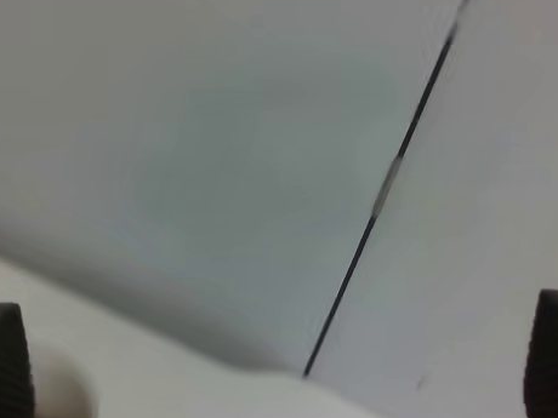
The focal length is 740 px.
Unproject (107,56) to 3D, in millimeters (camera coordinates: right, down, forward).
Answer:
(-123, -109, 524)

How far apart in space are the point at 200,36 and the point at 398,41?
133mm

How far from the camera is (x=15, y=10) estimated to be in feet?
1.744

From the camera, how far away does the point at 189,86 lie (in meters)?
0.515

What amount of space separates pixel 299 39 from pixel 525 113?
148 mm

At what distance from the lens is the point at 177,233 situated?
0.574 metres

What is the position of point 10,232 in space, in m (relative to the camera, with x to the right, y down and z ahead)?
(-0.226, 0.019, 0.623)

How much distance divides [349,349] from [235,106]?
7.93 inches

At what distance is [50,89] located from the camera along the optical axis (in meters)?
0.553

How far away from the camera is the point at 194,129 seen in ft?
1.737

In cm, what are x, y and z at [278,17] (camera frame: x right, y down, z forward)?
(0.0, -12.3, 47.1)

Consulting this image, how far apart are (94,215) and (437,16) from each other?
0.309m

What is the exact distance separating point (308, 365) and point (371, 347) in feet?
0.167

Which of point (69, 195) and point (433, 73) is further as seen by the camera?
point (69, 195)

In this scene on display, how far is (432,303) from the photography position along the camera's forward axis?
53.1 centimetres

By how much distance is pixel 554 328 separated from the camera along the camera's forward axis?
10.8 cm

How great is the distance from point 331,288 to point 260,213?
0.077 meters

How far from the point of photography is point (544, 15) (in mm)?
423

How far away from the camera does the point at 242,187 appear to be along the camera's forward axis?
21.26 inches
